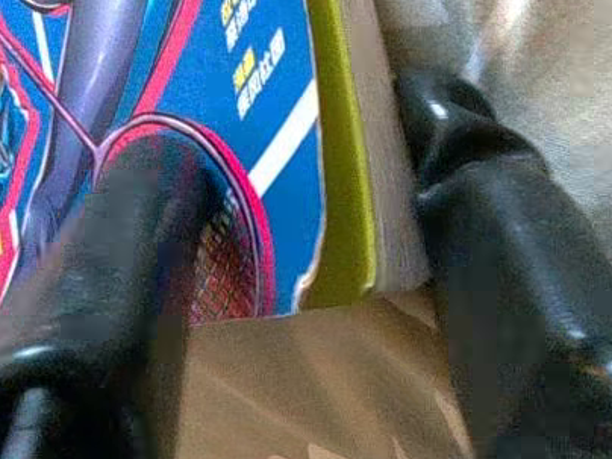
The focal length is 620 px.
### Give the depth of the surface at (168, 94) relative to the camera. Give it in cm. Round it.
10 cm.

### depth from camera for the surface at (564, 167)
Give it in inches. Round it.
3 in.

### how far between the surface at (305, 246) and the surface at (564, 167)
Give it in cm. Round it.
4 cm.

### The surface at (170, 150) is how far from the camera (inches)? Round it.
3 in.

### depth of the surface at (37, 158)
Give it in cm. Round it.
14 cm.

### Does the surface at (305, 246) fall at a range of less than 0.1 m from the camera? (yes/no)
Yes.

